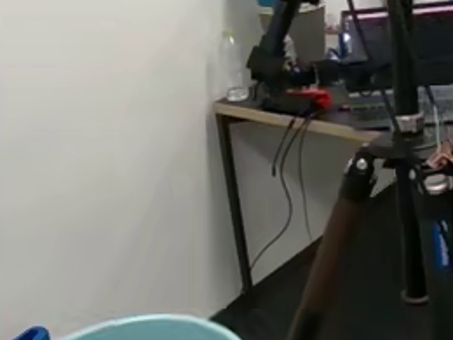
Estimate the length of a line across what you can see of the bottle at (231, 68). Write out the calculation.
Real size ≈ 19.8 cm
Edges: (226, 32), (237, 99)
Size in pixels = √((237 - 226)² + (99 - 32)²) = 68 px
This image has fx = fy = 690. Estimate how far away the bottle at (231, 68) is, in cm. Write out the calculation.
Depth = focal length × real size / size in pixels = 690 × 19.8 / 68 = 200.9 cm
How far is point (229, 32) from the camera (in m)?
2.001
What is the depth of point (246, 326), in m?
2.116
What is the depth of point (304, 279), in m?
2.304
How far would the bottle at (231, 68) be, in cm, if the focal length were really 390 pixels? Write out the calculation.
Depth = focal length × real size / size in pixels = 390 × 19.8 / 68 = 113.6 cm
